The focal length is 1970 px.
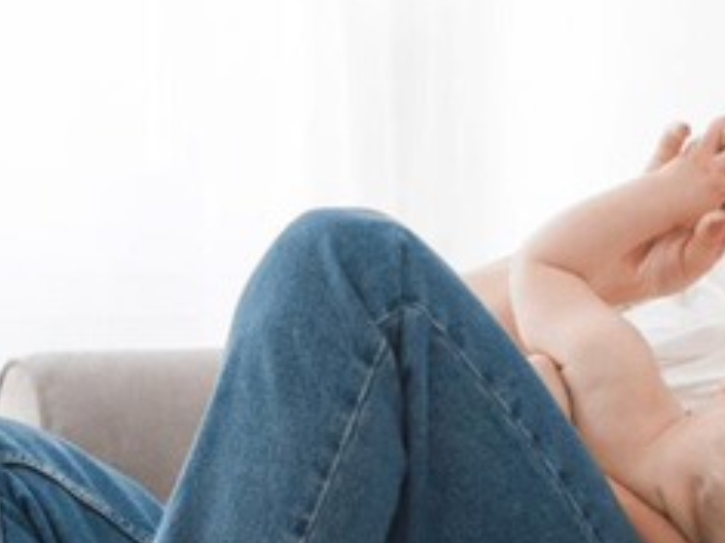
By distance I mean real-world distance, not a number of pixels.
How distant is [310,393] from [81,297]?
1.79 metres

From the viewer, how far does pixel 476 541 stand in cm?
117

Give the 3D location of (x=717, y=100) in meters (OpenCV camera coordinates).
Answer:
(0.47, -0.23, 2.60)

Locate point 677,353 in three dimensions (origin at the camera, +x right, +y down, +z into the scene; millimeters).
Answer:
(246, 64, 1539)

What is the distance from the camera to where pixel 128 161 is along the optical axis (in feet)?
9.54

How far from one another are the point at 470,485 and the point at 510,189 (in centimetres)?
208

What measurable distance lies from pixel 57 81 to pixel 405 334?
1.79 metres

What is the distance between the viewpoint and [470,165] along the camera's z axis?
3.22m

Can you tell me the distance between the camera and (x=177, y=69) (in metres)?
2.94

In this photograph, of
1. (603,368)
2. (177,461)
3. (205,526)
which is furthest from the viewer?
(177,461)

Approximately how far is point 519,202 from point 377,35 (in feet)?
1.17

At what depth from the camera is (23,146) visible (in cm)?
283

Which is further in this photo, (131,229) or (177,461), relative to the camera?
(131,229)

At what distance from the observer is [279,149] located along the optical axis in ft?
9.97

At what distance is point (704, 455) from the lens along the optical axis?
129cm

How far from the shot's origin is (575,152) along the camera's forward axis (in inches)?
120

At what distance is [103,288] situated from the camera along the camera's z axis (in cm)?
289

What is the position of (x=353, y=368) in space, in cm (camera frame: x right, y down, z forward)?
(-1, 6, 114)

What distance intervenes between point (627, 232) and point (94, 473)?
0.46 metres

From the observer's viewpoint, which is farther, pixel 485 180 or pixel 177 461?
pixel 485 180

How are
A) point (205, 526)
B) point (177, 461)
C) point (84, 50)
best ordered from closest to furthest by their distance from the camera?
point (205, 526), point (177, 461), point (84, 50)

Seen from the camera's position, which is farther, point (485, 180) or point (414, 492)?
point (485, 180)

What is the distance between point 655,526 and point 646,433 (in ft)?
0.27
